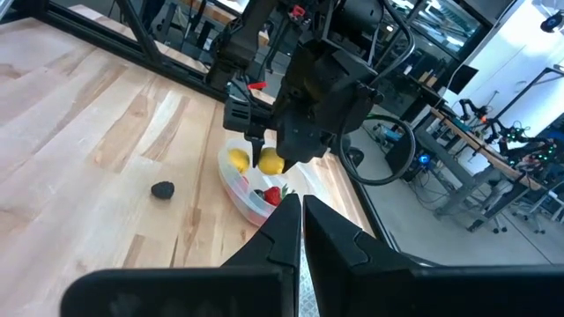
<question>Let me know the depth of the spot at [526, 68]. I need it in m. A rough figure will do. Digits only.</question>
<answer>4.3</answer>
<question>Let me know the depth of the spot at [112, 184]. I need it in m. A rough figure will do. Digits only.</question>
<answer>0.3</answer>
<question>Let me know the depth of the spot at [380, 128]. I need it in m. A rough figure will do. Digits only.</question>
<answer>4.5</answer>
